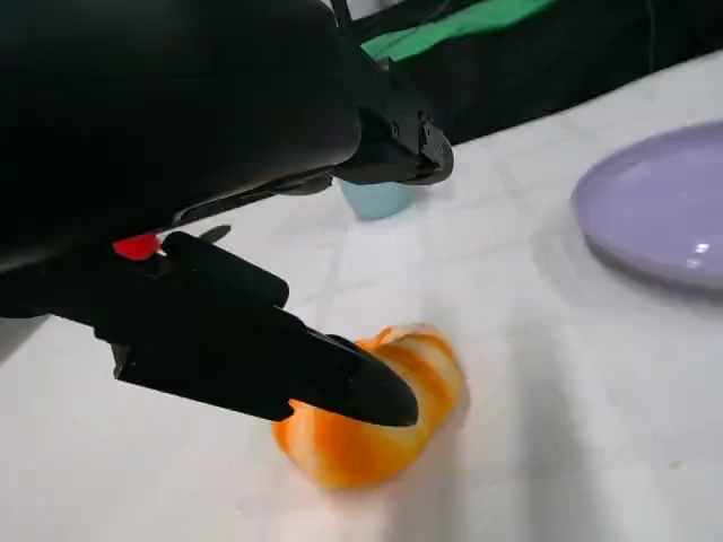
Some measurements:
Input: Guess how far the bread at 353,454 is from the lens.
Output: 0.207 metres
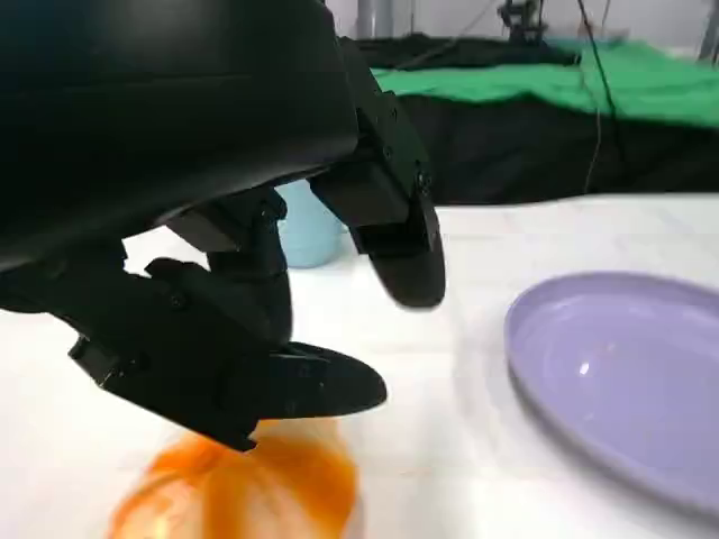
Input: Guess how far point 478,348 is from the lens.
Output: 0.317 metres
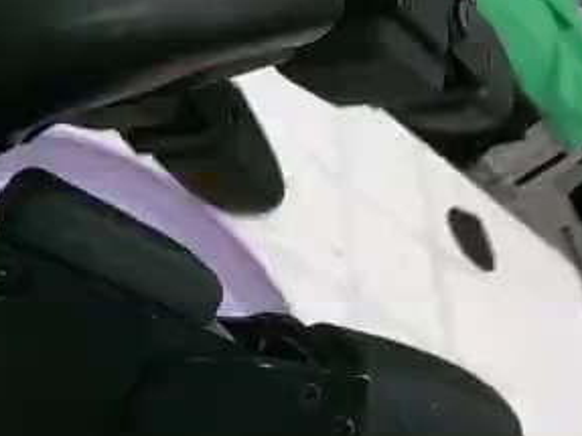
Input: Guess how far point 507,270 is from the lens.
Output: 0.637 metres
